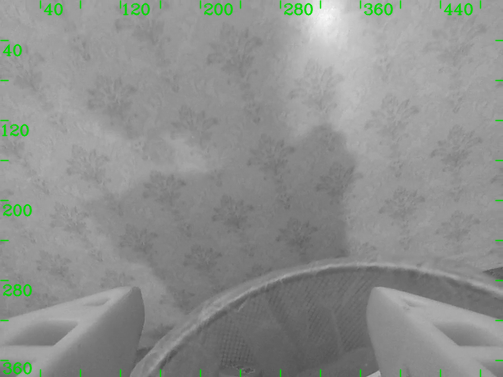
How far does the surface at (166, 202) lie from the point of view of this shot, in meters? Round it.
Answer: ~0.40 metres
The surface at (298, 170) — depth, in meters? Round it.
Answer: ~0.38 metres
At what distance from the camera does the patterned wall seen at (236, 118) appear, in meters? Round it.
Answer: ~0.35 metres
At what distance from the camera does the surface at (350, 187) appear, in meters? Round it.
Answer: ~0.39 metres
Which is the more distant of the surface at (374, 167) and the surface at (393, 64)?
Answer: The surface at (374, 167)
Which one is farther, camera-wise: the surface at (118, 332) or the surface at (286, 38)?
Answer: The surface at (286, 38)
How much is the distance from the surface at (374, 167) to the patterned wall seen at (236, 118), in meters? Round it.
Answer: ~0.18 metres
